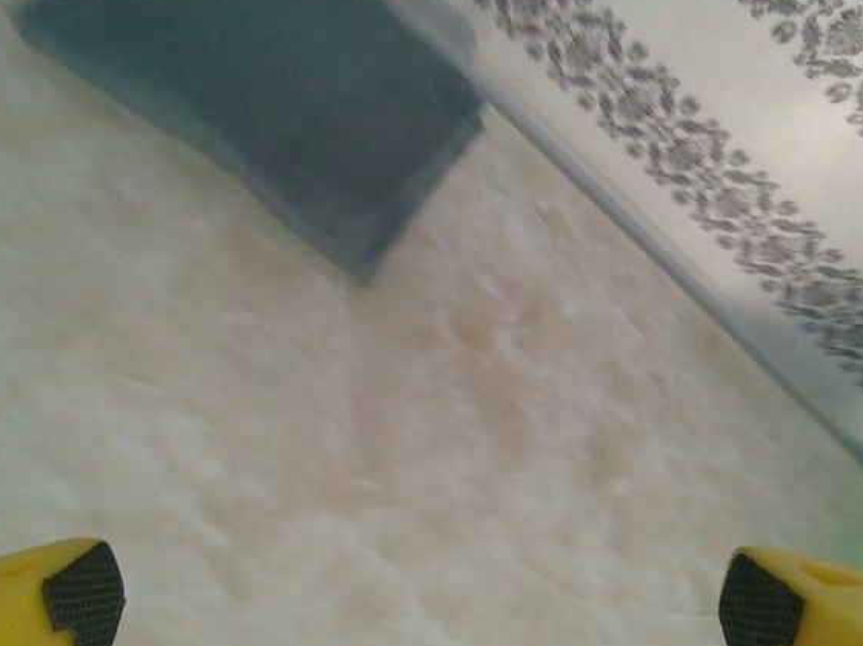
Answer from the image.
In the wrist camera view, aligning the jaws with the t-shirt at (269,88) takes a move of 9.7 centimetres to the left and 5.6 centimetres up.
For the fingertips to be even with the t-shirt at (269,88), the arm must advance 35.4 centimetres.
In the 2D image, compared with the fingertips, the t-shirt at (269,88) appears higher.
